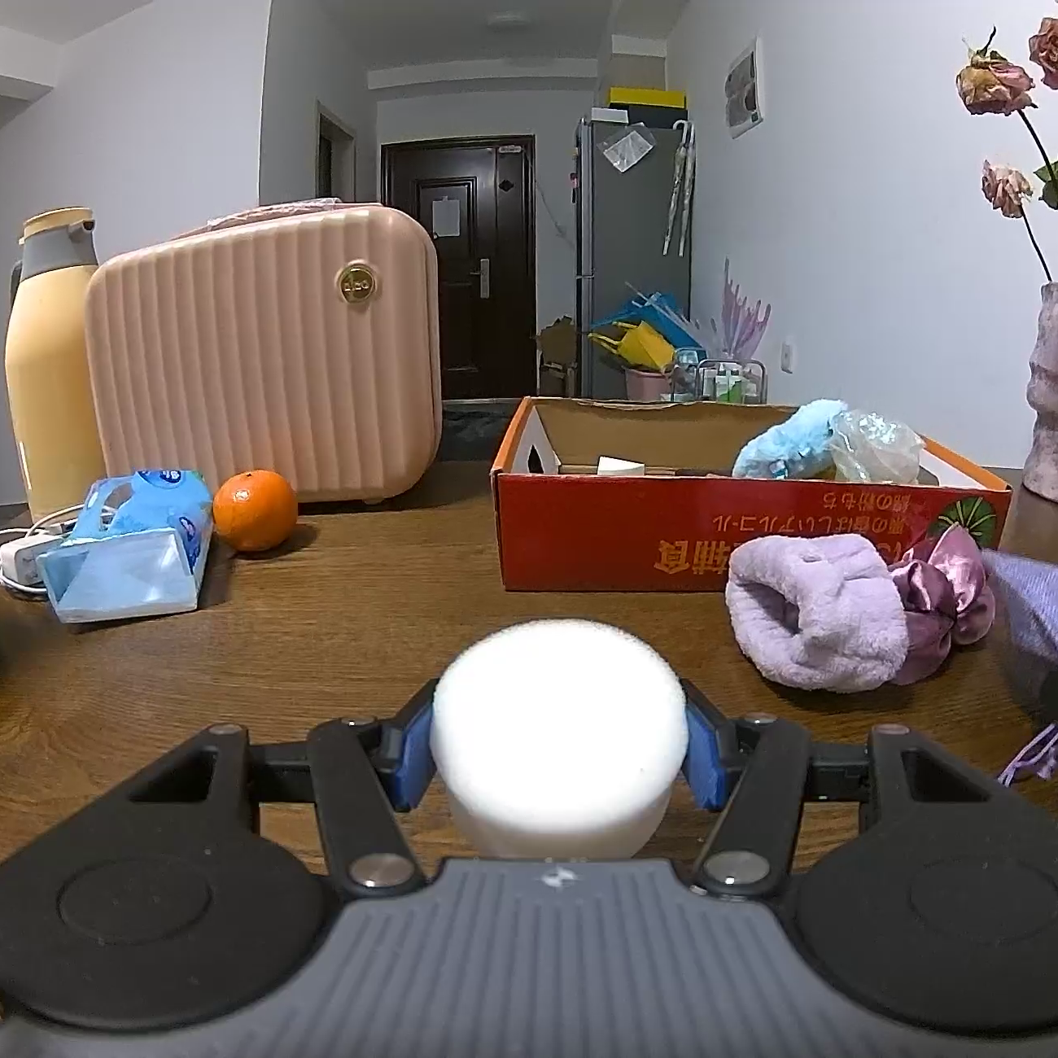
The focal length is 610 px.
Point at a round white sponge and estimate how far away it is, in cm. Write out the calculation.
Position in the image: (557, 740)
Edge pixels: (431, 737), (687, 741)
Span in pixels = √((687 - 431)² + (741 - 737)²) = 256 px
Real span ≈ 5.2 cm
Depth = focal length × real span / span in pixels = 610 × 5.2 / 256 = 12.4 cm
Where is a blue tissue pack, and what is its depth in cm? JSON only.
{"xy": [133, 563], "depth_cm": 29.1}
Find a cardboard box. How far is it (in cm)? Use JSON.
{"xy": [571, 531], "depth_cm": 32.7}
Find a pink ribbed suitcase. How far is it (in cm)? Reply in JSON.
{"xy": [277, 336], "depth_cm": 39.6}
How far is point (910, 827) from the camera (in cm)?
6.1
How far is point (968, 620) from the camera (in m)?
0.265
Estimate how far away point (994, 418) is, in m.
0.875
